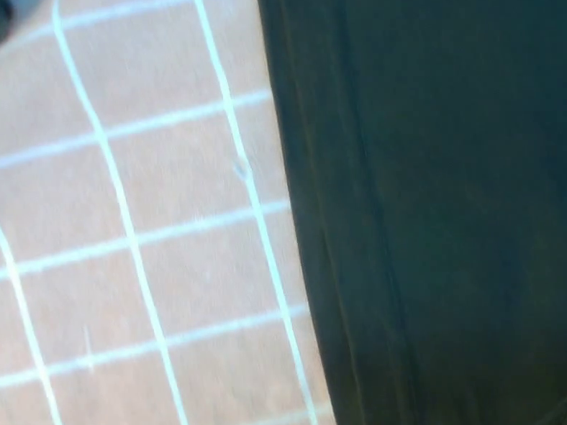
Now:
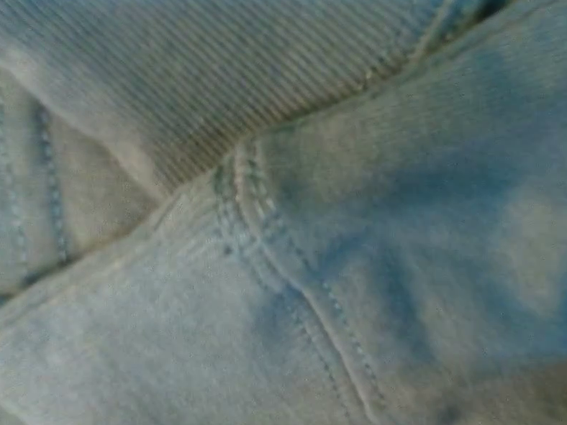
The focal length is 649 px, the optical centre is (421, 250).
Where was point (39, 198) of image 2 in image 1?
[366, 183]
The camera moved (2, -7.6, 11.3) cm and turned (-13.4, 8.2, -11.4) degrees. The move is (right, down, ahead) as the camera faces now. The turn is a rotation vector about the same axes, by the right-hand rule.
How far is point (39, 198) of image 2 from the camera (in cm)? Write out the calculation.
In image 1: (366, 183)
Lens distortion: small
Corrected for the turn = (366, 183) rotated by (13.4, -8.2, 11.4) degrees = (297, 0)
Disparity in x = 297 - 39 = 258 px
Pixels from centre = 297 - 421 = -124 px
Depth = (focal length * move right - pixels from centre * move ahead) / disparity = (649 * 2 - (-124) * 11.3) / 258 = (1298 - (-1401.2)) / 258 = 2699.2 / 258 = 10.5 cm
